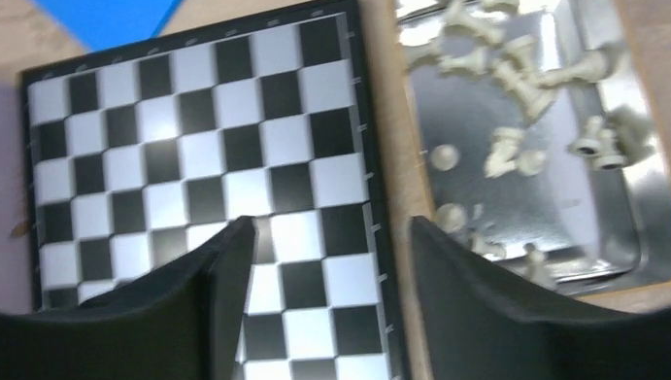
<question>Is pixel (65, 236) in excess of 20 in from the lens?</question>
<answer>no</answer>
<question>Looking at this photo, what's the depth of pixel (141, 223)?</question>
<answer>12.0 in</answer>
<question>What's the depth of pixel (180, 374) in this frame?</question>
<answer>3.1 in</answer>
